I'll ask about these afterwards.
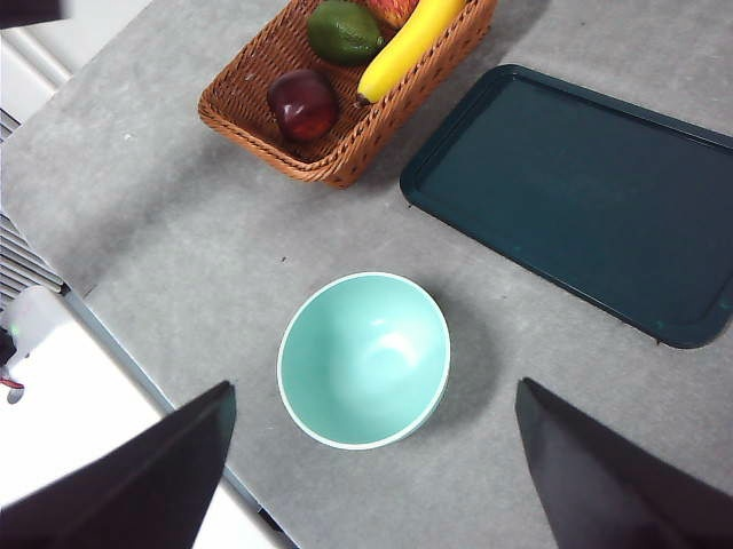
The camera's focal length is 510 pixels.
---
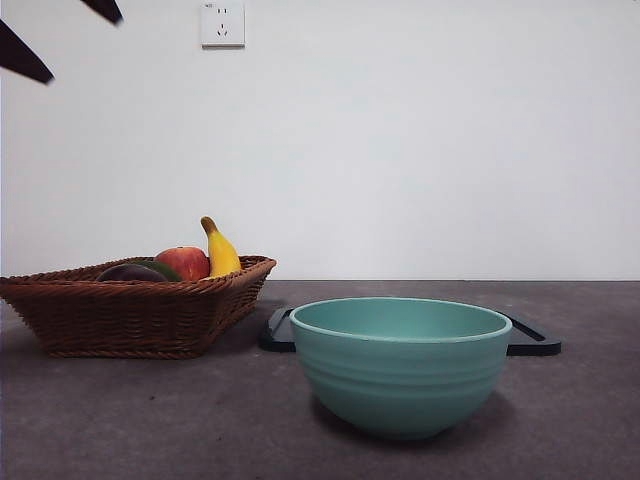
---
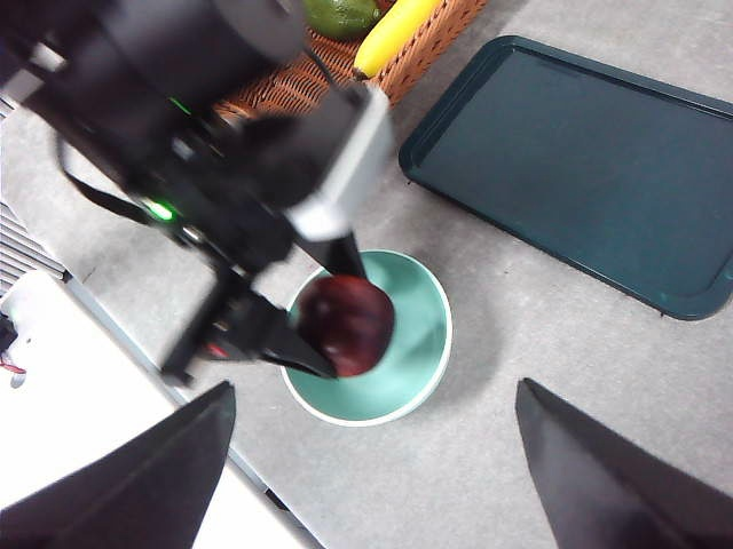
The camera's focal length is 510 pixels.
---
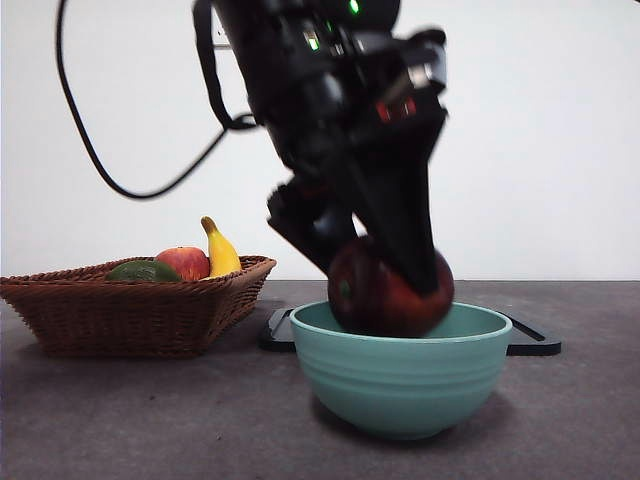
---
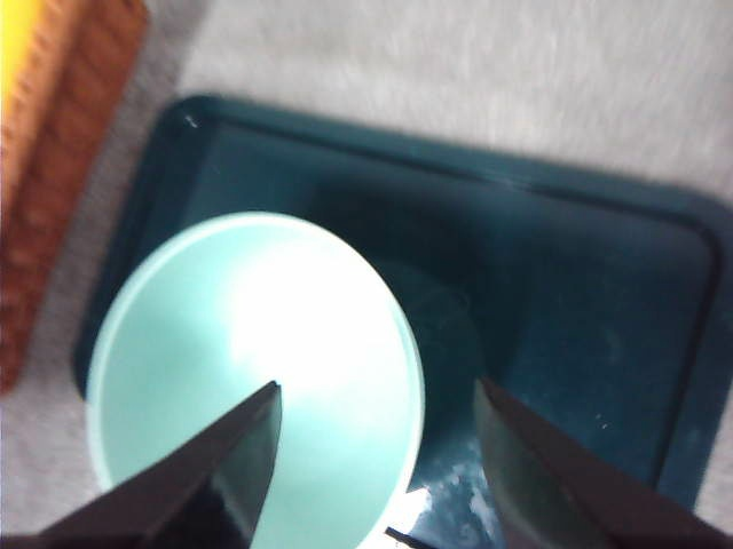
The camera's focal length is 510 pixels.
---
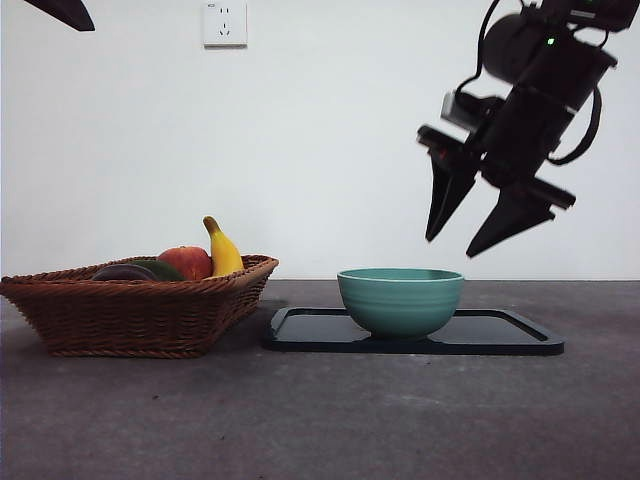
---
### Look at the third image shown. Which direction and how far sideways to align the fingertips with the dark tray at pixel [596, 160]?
Right: 166 mm

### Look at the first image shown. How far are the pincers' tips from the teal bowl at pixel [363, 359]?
267 mm

